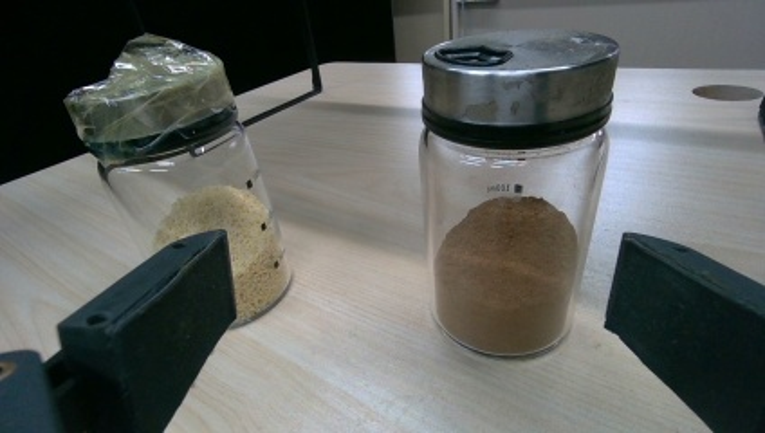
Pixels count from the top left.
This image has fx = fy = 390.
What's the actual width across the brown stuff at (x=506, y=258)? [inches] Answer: Best guess: 2in.
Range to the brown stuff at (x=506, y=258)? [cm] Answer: Estimated at 12cm.
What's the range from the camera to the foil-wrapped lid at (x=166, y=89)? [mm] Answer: It's 130mm away.
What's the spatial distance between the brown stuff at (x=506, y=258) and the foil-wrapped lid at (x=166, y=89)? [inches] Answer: I get 5in.
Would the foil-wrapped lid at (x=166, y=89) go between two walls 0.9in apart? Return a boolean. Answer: False
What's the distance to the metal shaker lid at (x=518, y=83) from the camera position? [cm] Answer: I'd say 10cm.
